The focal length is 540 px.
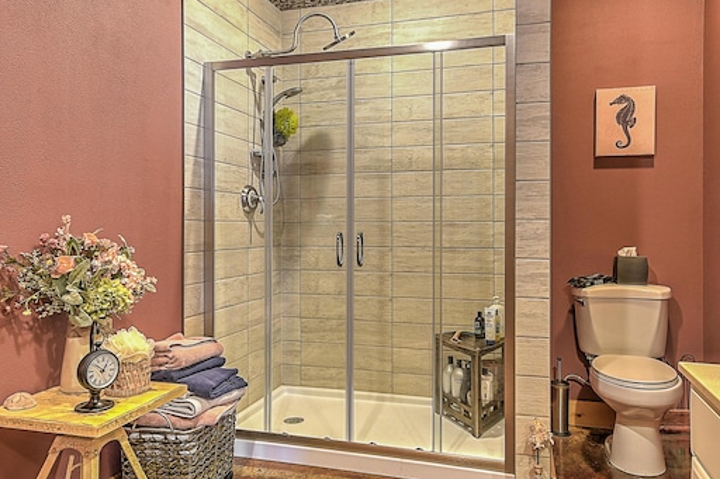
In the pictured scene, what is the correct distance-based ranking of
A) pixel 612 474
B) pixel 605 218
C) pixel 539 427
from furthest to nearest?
pixel 605 218 → pixel 612 474 → pixel 539 427

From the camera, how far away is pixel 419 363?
9.60ft

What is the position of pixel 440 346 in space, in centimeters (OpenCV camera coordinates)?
(42, 56, 280)

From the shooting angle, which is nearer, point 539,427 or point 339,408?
point 539,427

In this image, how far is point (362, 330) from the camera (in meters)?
2.94

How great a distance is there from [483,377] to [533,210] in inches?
36.0

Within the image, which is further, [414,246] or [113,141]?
[414,246]

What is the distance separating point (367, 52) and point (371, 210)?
797mm

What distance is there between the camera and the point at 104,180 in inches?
86.4

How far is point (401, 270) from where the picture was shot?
9.49ft

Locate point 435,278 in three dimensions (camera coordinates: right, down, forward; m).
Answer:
(0.40, 0.21, 2.83)

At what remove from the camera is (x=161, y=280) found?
2560 mm

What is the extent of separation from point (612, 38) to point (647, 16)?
0.22 m

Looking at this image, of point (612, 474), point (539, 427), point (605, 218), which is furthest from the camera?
point (605, 218)

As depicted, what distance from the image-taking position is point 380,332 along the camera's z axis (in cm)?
295

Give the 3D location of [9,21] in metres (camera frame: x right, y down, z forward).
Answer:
(-1.14, -0.71, 1.78)

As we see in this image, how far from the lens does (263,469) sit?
8.57 ft

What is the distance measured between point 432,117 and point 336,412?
64.5 inches

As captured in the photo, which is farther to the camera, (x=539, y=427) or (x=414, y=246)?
(x=414, y=246)

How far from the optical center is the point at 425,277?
9.38ft

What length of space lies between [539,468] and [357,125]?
1.85 m

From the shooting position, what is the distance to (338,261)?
292 centimetres

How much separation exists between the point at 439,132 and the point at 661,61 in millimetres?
1431
